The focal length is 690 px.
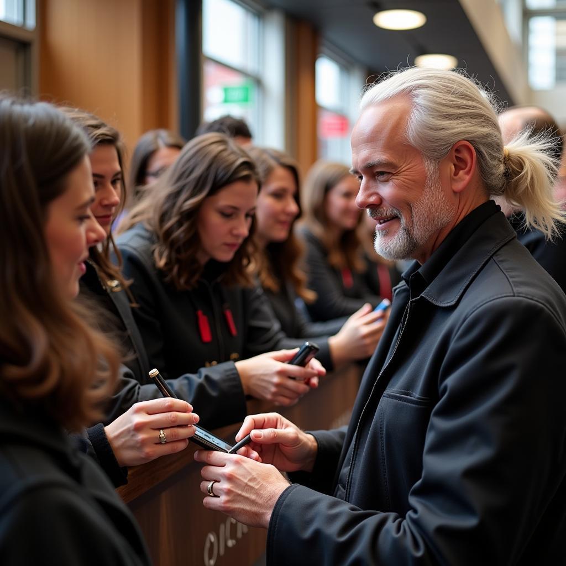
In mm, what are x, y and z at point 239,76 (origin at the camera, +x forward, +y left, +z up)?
(7270, 458, 2180)

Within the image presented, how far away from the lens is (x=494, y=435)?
1231 millimetres

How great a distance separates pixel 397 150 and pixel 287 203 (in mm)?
1940

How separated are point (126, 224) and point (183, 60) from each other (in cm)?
282

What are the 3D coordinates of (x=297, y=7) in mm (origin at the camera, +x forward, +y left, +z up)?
(7184, -153, 2875)

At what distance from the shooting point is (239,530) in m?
2.28

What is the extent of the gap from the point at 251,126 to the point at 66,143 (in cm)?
670

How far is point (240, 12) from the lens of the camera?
7113mm

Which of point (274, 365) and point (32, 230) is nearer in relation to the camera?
point (32, 230)

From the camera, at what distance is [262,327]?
107 inches

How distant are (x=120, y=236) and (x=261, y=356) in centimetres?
74

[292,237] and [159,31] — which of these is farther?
[159,31]

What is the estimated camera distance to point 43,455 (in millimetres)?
885

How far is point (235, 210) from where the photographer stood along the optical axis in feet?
8.10

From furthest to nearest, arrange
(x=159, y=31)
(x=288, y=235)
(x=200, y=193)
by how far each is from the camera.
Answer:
(x=159, y=31), (x=288, y=235), (x=200, y=193)

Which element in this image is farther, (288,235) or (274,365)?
(288,235)

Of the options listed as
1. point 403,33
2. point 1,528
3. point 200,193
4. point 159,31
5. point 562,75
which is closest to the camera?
point 1,528

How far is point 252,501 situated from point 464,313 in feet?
1.98

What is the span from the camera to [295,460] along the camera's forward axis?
1.80 m

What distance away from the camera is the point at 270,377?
213 cm

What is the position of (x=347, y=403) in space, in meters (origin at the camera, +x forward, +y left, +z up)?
(3.60, -0.34, -0.63)

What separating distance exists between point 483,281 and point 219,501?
74 centimetres

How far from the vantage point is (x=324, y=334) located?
143 inches
